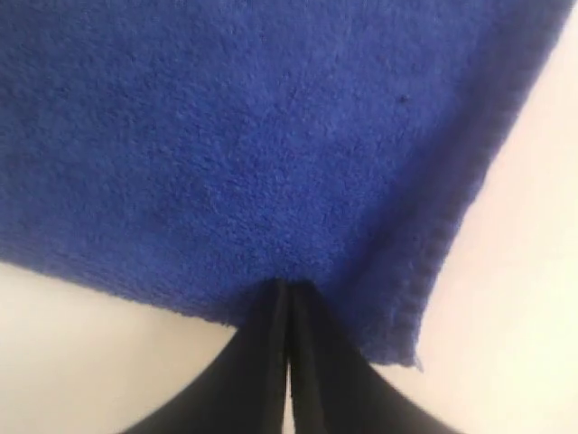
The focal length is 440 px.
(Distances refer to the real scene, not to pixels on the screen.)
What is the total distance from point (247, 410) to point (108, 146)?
0.070 meters

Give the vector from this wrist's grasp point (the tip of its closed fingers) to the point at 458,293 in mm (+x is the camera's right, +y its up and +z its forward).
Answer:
(50, 4, 11)

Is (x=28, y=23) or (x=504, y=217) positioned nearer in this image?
(x=28, y=23)

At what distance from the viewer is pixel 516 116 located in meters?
0.117

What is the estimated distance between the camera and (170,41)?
103 millimetres

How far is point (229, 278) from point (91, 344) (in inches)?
1.78

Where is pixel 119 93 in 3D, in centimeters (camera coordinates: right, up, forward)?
(-3.9, 2.4, 10.4)

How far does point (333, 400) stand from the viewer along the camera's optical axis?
2.63 inches

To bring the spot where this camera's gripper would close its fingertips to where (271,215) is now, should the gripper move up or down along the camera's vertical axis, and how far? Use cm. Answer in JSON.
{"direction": "up", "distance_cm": 2.8}

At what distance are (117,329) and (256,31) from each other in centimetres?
8.7

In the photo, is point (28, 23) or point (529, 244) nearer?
point (28, 23)

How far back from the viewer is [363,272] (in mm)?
119

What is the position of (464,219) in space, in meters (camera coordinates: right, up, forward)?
(0.050, -0.006, 0.126)

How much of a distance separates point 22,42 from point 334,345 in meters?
0.094

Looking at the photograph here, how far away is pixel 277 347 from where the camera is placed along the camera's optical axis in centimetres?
8.4

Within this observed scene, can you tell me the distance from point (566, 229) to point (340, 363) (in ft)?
0.293

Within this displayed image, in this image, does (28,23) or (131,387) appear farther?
(131,387)

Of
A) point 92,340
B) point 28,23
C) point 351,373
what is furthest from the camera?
point 92,340

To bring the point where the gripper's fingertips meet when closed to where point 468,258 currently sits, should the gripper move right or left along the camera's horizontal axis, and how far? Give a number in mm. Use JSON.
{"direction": "right", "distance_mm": 52}

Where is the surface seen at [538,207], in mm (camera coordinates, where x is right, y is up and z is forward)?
(71, -3, 127)

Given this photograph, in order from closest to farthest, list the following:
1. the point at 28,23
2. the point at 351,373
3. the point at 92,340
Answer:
the point at 351,373 < the point at 28,23 < the point at 92,340

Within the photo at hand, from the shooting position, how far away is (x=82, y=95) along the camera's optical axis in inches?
4.08

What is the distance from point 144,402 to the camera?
0.422ft

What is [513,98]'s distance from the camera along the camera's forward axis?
116 mm

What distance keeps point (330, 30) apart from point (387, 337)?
80 millimetres

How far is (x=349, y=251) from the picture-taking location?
0.117 m

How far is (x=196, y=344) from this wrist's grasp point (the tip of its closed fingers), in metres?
0.027
